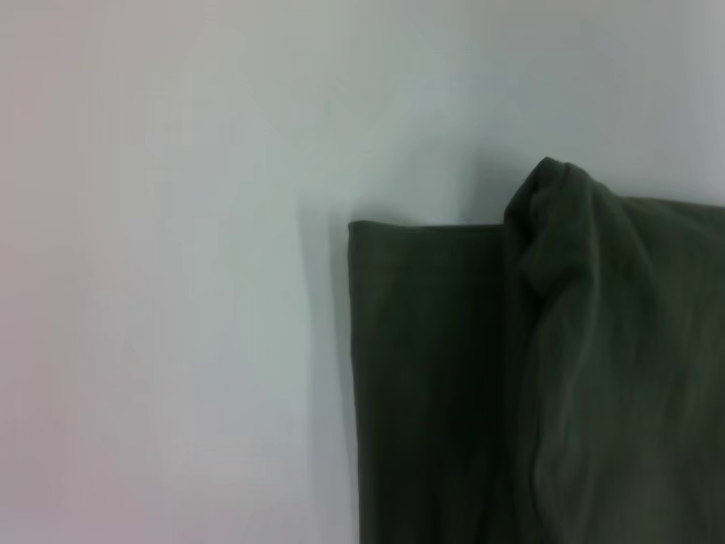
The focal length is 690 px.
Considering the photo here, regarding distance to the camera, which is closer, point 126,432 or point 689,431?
point 126,432

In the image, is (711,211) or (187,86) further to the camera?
(711,211)

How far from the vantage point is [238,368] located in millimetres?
200

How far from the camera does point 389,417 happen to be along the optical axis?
21.2 cm

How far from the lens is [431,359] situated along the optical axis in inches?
8.63

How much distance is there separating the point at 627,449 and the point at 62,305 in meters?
0.19

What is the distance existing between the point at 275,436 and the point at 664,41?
22.5 centimetres

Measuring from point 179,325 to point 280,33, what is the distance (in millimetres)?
98

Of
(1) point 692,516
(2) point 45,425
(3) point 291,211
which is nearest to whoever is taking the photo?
(2) point 45,425

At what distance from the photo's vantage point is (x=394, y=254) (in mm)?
218

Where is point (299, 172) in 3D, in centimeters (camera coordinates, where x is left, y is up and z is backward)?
(1.7, 3.2, -21.6)

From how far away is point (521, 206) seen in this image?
0.23 m

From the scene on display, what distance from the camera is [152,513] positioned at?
7.32 inches

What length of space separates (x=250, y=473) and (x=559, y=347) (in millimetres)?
98

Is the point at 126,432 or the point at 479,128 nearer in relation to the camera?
the point at 126,432

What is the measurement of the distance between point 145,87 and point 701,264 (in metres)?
0.21

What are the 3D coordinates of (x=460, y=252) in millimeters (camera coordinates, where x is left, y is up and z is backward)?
(-35, 8, -227)

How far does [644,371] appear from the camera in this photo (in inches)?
9.78

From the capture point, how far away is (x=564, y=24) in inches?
10.53

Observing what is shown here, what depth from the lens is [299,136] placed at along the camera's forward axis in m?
0.22

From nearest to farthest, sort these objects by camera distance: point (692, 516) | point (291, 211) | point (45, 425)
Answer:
point (45, 425)
point (291, 211)
point (692, 516)

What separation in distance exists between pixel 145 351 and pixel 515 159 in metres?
0.14

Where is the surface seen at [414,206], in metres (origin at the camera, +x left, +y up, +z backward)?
(-0.020, 0.023, -0.231)
